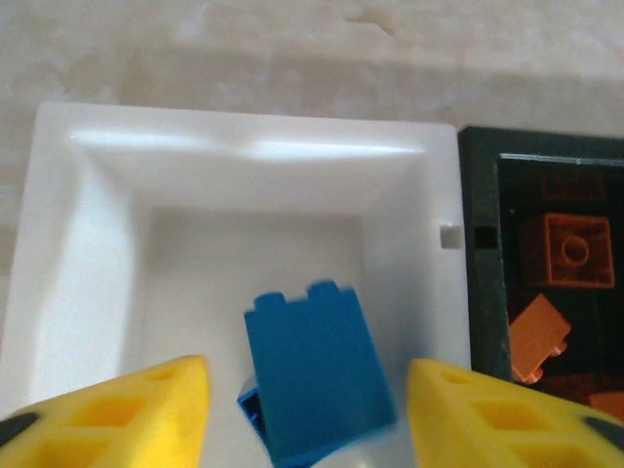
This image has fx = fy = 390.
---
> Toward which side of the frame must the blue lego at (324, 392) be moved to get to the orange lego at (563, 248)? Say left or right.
right
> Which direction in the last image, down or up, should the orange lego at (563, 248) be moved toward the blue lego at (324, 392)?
down
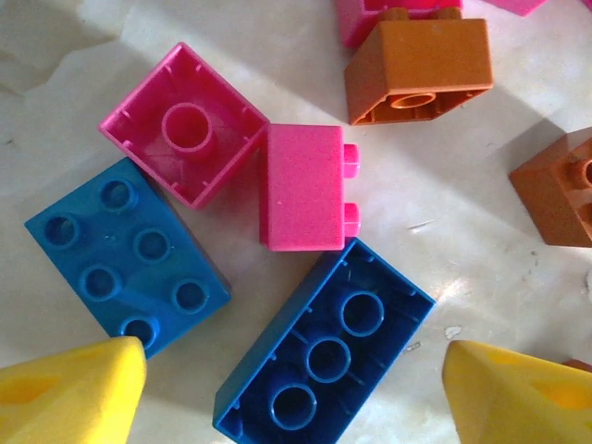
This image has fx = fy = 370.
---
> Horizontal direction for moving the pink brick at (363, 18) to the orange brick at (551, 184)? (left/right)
right
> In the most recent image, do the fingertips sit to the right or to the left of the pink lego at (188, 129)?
right
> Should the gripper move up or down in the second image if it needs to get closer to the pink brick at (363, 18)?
up
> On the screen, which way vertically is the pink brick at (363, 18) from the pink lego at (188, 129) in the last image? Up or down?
up
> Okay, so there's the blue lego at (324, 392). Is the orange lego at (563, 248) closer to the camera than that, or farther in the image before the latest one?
farther
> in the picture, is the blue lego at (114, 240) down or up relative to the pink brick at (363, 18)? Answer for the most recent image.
down
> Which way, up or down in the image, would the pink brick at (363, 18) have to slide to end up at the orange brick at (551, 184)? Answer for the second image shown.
down
